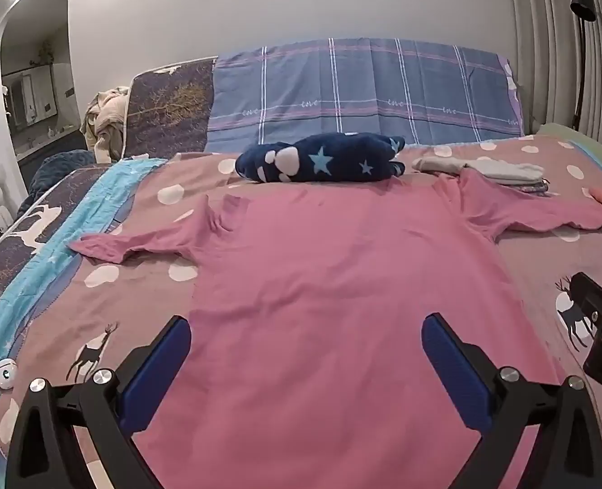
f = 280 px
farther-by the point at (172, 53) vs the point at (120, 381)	1.011 m
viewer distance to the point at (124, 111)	1.051 m
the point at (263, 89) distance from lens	1.047 m
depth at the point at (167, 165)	0.725 m
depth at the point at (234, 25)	1.018 m
